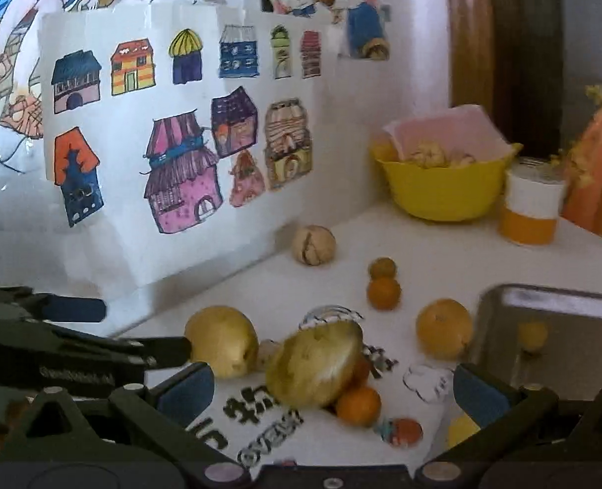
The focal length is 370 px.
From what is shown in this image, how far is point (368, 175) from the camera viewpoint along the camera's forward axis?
56.3 cm

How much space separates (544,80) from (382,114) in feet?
1.273

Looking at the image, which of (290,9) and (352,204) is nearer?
(290,9)

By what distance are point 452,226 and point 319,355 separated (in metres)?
0.354

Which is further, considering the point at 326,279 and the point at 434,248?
the point at 434,248

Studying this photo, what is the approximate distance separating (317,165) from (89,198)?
283 mm

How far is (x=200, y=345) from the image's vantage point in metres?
0.259

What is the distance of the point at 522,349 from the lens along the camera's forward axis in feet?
0.856

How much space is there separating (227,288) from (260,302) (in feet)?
0.160

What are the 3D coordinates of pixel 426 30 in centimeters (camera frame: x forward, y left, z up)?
(54.3, -20.7, 37.7)

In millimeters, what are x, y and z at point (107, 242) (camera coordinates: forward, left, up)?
(302, 174, 5)

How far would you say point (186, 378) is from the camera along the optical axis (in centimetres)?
10.3

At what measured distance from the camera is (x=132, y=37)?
0.849 feet

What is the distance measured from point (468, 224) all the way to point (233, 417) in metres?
0.413

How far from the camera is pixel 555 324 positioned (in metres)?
0.284

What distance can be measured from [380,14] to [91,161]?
45.1 centimetres

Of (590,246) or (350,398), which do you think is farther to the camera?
(590,246)

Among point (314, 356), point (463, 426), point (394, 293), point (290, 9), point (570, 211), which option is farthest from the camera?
point (570, 211)

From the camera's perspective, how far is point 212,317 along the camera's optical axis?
268 millimetres

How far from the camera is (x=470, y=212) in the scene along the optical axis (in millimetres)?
466

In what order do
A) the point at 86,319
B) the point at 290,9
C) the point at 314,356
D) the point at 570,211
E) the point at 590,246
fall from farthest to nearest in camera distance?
the point at 570,211
the point at 590,246
the point at 290,9
the point at 86,319
the point at 314,356

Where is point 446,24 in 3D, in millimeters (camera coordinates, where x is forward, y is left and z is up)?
(511, -231, 377)

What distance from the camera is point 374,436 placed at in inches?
8.58
